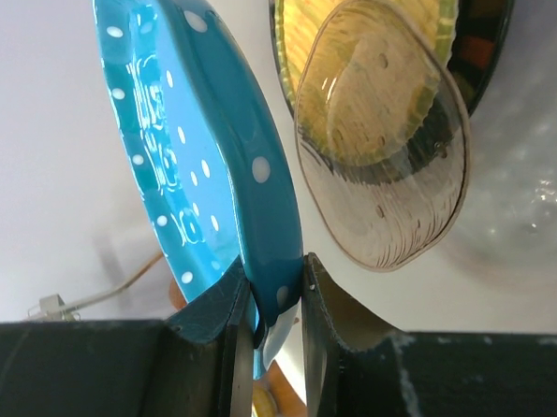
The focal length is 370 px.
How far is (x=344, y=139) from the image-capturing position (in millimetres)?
260

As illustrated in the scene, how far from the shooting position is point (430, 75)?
0.582 ft

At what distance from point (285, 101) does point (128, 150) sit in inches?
5.94

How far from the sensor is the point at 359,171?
25.4 centimetres

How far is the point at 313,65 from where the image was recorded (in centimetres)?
27.8

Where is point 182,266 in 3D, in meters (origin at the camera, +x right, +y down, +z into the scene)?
(-0.064, 0.038, 0.246)

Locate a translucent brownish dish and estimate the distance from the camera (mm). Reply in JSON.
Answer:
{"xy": [392, 171], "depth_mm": 226}

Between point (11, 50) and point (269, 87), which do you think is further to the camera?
point (11, 50)

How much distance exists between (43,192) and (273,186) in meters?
0.583

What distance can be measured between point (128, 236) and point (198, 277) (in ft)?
1.883

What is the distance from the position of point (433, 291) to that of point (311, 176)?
5.37 inches

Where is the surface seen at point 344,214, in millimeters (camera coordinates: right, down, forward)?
(48, 4, 267)

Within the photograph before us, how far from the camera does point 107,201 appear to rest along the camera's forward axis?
647 millimetres

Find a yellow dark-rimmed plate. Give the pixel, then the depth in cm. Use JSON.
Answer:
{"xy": [370, 31], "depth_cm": 20.4}

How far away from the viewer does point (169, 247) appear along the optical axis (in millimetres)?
251

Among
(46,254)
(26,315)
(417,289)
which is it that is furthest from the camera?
(26,315)

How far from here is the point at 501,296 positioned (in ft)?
0.788

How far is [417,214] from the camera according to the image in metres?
0.205

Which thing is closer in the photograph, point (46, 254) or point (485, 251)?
point (485, 251)
